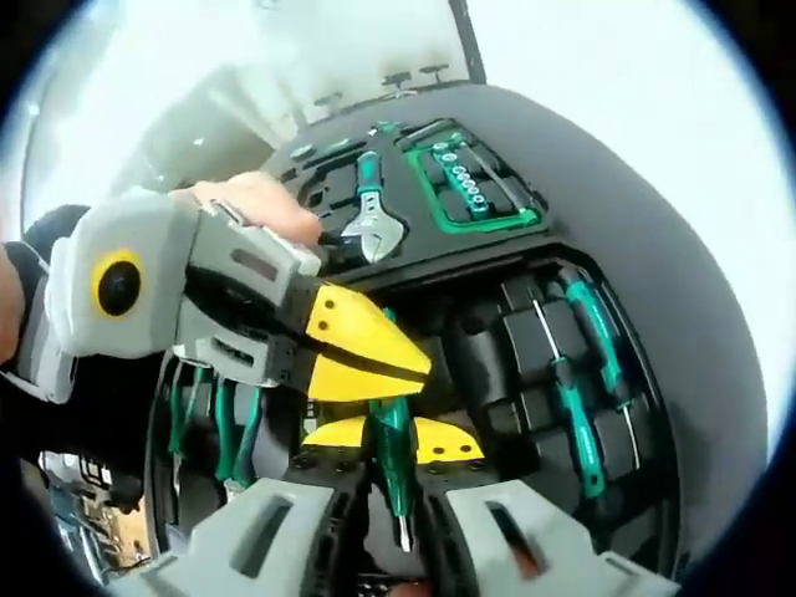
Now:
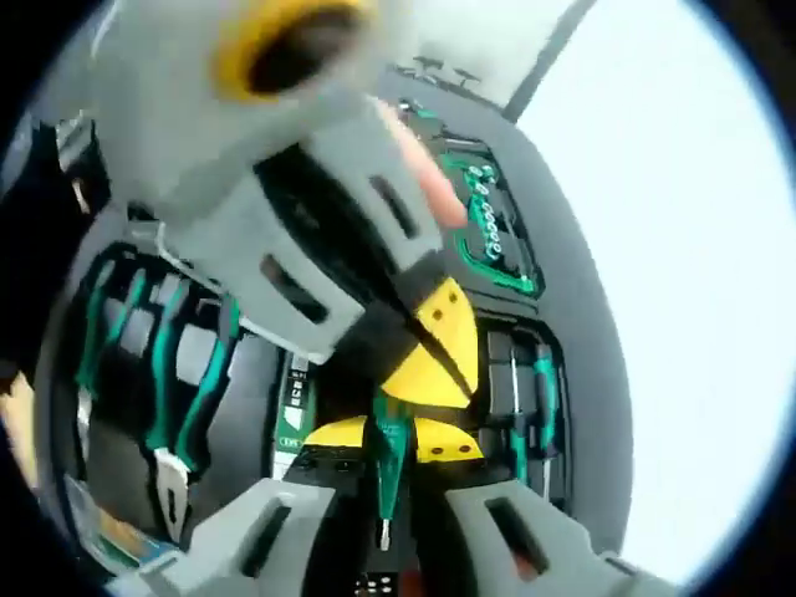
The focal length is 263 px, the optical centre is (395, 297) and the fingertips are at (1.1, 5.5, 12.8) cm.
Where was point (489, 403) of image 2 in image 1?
[516, 361]
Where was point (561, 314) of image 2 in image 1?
[580, 222]
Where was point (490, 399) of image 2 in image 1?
[515, 356]
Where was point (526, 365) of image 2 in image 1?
[559, 298]
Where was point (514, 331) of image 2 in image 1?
[532, 268]
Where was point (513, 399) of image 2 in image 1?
[549, 346]
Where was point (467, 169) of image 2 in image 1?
[433, 149]
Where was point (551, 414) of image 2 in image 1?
[607, 345]
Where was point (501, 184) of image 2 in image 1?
[474, 141]
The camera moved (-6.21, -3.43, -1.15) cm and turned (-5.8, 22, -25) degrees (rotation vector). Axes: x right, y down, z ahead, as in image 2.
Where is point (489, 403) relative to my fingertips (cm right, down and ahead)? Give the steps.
In image 1: (516, 361)
Lens distortion: small
Without the rotation = (516, 361) rotated by (5.8, -22, 25) degrees = (381, 350)
Shift in x = 381 − 489 = -108 px
Pixels from centre = 381 − 395 = -14 px
Depth = (focal length × move right − pixels from centre × move ahead) ÷ shift = (263 × (-6.21) − (-14) × (-1.15)) ÷ (-108) = (-1633.23 − 16.1) ÷ (-108) = -1649.33 ÷ (-108) = 15.3 cm
Right of the camera ≈ 6.1 cm
Down from the camera ≈ 6.9 cm
Offset = (right, down, depth) − fingertips = (6.1, 6.9, 15.3) − (1.1, 5.5, 12.8) = (5.0, 1.4, 2.5) cm
Between the fingers? no
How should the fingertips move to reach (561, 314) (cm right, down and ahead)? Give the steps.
In image 1: (580, 222)
Lens distortion: too large to triangulate
Depth ≈ 20.8 cm
Right of the camera ≈ 15.3 cm
Down from the camera ≈ 1.5 cm
Offset = (right, down, depth) − fingertips = (15.3, 1.5, 20.8) − (1.1, 5.5, 12.8) = (14.2, -4.0, 8.0) cm
Between the fingers? no
